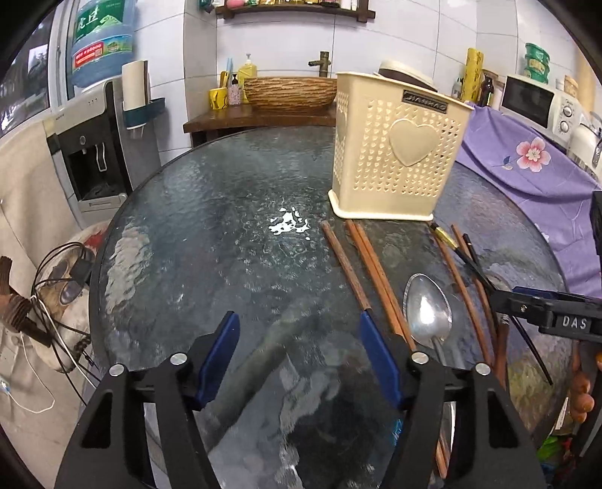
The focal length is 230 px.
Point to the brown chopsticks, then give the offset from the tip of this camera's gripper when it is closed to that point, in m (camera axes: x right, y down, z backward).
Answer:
(346, 267), offset (0.040, -0.022, -0.068)

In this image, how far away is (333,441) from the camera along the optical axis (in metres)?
0.101

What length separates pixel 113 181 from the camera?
59.6cm

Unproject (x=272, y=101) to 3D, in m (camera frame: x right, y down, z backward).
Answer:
(-0.101, -0.544, -0.697)

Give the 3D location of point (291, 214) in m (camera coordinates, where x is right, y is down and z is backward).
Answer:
(-0.011, -0.043, -0.257)

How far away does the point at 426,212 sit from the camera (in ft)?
0.837

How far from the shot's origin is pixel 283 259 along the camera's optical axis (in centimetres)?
20.6

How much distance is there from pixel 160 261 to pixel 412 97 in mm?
284

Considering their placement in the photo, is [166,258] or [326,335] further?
[166,258]

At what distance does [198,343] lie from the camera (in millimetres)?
83

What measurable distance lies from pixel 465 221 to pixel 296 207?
247mm

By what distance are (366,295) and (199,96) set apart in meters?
1.029

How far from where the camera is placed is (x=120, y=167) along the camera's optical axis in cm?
56.1

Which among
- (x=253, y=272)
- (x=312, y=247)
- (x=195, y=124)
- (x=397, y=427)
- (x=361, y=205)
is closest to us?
(x=397, y=427)

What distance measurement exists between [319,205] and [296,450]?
246mm

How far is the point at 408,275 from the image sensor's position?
196mm

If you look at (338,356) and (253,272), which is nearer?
(338,356)

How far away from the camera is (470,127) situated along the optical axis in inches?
28.29
